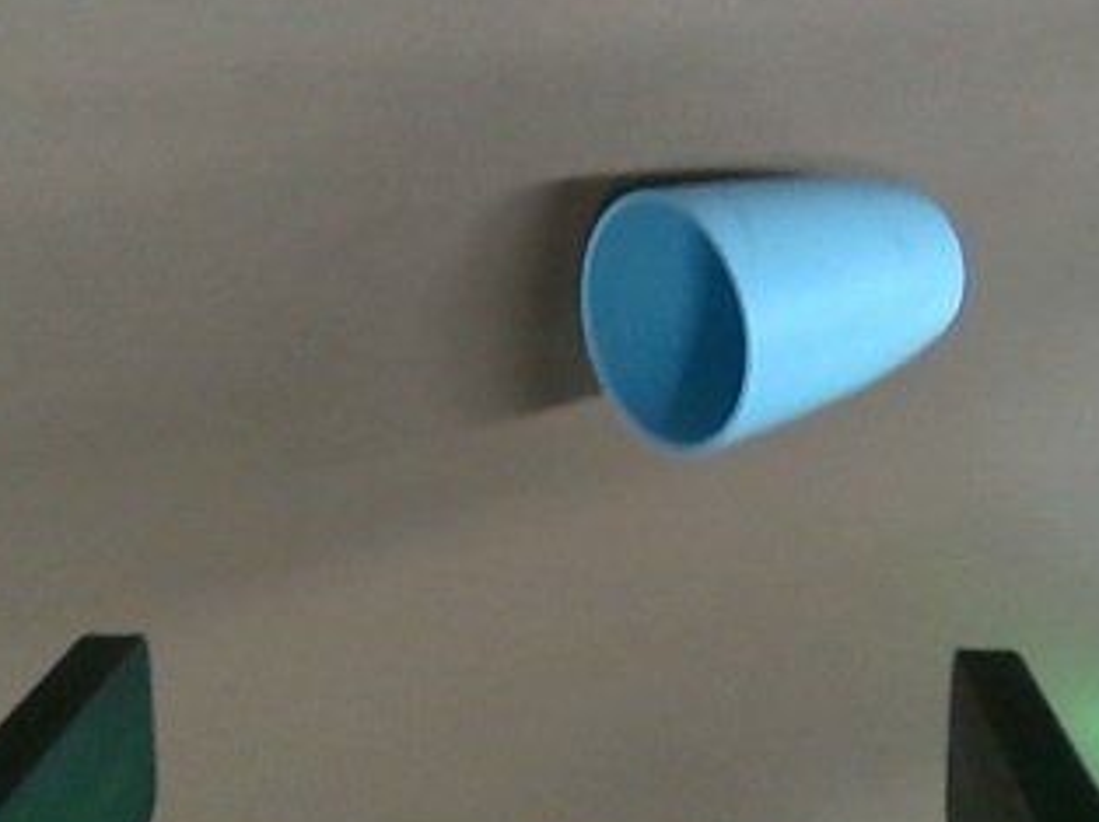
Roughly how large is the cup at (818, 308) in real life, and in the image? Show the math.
Physical size ~ 12.0 cm
Opposite edges: (581, 327), (961, 298)
Size in pixels = sqrt((961 - 581)**2 + (327 - 298)**2) = 381 px
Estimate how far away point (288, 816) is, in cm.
43.4
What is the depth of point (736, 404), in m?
0.407
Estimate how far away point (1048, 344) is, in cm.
56.1
